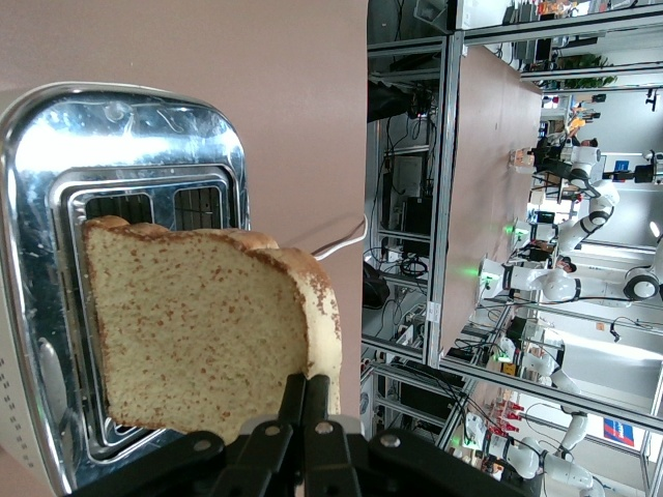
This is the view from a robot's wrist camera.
- Pixel (113, 69) is how far from the camera?
- The depth is 0.374m.
- Let me know the depth of pixel (63, 324).
- 0.200m, roughly.
- Between pixel (74, 225) and pixel (113, 69), what's the distance?
- approx 0.250m
- Range to pixel (190, 62)?
- It's roughly 0.441m from the lens.
